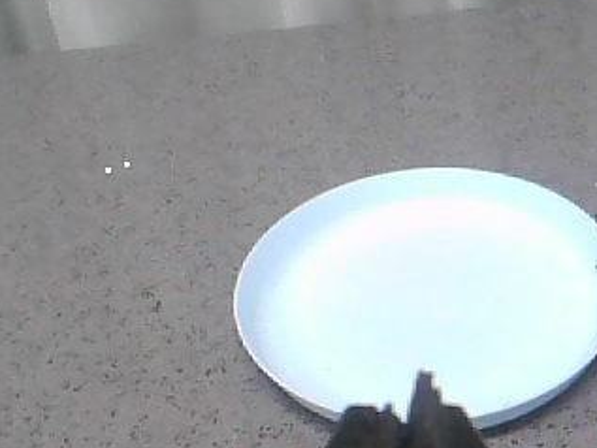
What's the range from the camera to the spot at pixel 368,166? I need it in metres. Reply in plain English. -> The estimated depth of the spot at pixel 368,166 from the camera is 0.556 m.
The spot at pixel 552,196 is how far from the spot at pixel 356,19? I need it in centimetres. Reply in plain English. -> The direct distance between the spot at pixel 356,19 and the spot at pixel 552,196 works out to 31.6 cm.
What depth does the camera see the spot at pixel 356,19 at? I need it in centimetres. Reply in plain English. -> The spot at pixel 356,19 appears at a camera distance of 73.9 cm.
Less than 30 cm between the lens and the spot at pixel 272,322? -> No.
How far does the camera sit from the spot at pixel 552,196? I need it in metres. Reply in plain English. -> Relative to the camera, the spot at pixel 552,196 sits at a depth of 0.473 m.
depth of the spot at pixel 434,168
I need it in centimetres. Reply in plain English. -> The depth of the spot at pixel 434,168 is 50.9 cm.
